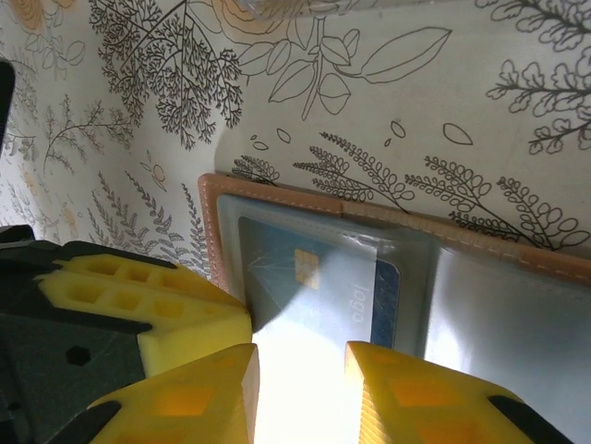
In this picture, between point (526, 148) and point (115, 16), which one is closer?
point (526, 148)

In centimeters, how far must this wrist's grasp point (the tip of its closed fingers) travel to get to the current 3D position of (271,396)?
6.5

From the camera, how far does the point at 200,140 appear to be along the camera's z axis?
12.8 centimetres

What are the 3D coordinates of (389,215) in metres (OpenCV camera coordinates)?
(0.023, -0.002, 0.093)

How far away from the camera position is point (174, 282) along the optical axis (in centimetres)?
12.9

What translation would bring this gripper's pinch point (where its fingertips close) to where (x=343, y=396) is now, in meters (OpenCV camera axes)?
(0.013, 0.019, 0.018)

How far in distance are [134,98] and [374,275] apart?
4.68 inches

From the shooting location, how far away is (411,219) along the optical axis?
0.089 meters

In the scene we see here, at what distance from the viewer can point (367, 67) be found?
3.27 inches

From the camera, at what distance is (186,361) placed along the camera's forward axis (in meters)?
0.104

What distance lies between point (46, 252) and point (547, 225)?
142 mm

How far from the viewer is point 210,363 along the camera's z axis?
3.06 inches

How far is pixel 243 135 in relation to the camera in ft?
0.376

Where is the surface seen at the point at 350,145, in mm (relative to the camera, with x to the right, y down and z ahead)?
(13, -20, 93)

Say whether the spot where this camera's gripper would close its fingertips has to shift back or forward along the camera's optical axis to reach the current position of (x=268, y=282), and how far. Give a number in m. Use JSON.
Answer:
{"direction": "forward", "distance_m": 0.024}

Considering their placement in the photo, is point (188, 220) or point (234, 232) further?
point (188, 220)

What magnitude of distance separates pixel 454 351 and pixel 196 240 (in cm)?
10.8

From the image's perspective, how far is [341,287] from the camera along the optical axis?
0.097 m

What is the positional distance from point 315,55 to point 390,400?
79mm

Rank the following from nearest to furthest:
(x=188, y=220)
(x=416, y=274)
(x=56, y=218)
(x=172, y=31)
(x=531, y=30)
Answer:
(x=531, y=30), (x=416, y=274), (x=172, y=31), (x=188, y=220), (x=56, y=218)

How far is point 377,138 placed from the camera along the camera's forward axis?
0.088 meters

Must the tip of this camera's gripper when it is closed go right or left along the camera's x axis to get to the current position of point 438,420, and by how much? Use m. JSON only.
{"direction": "right", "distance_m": 0.021}

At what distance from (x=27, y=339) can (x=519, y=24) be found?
128 mm

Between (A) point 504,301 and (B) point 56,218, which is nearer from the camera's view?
(A) point 504,301

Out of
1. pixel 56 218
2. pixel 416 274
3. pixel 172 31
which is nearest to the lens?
pixel 416 274

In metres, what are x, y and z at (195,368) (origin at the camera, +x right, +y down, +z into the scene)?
(-0.022, 0.031, 0.076)

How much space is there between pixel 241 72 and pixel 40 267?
0.085 m
